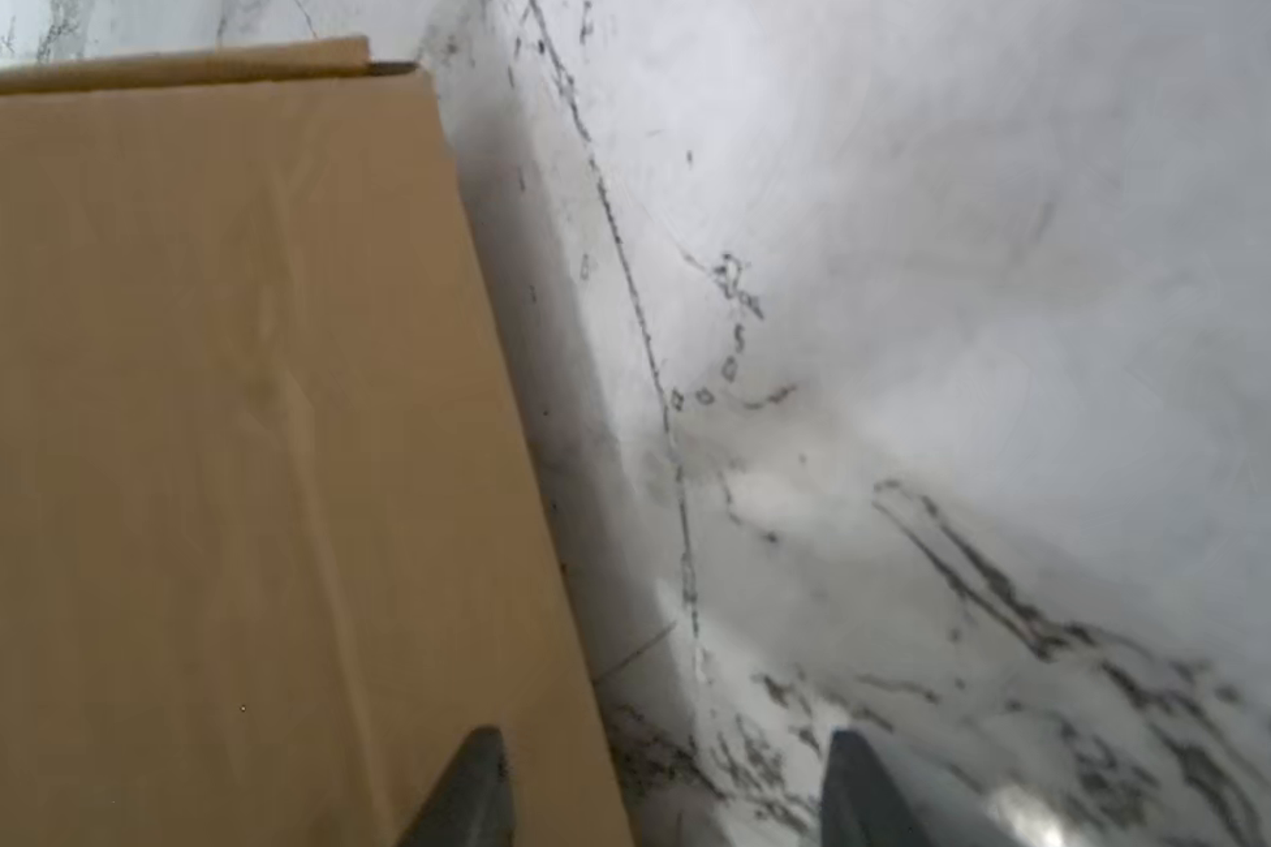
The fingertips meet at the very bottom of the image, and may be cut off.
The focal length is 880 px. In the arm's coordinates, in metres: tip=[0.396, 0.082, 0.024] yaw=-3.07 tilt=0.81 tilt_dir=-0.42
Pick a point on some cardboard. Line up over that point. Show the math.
Cardboard: pixel (5, 568)
Spot straight below the gripper: (761, 732)
Offset right in the picture ≈ -0.041 m
Offset up in the picture ≈ 0.027 m
Picture right, in the arm's axes = (cos(yaw), sin(yaw)) = (cos(-3.07), sin(-3.07)) = (-0.997, -0.072)
Picture up, in the arm's axes = (-sin(yaw), cos(yaw)) = (0.072, -0.997)
Move = offset right × picture right + offset up × picture up = -0.041 × (-0.997, -0.072) + 0.027 × (0.072, -0.997) = (0.043, -0.024) m
Target = tip + move = (0.396, 0.082) + (0.043, -0.024) = (0.439, 0.058) m
Distance to move = √(0.043² + (-0.024)²) = 0.049 m
Lined up already (within 0.02 m)? 0.049 ≥ 0.02, so no
